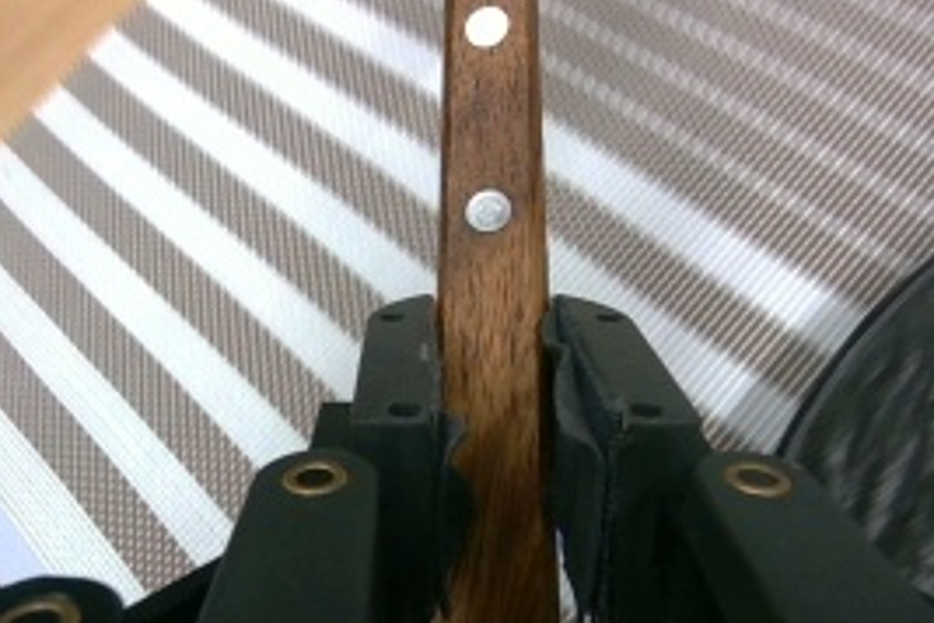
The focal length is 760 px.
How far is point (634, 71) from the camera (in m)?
0.173
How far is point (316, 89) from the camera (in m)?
0.194
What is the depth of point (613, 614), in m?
0.086
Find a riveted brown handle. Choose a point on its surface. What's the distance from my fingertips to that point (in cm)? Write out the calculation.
Where the fingertips would meet: pixel (478, 362), depth ≈ 10.8 cm
Riveted brown handle: pixel (494, 327), depth ≈ 10.7 cm
Forward = object depth - fingertip depth = 10.7 - 10.8 = -0.1 cm
Right of the fingertips ≈ 0.2 cm
Down from the fingertips ≈ -0.5 cm
Straight-line distance = √(forward² + right² + down²) = √((-0.1)² + 0.2² + (-0.5)²) = 0.5 cm
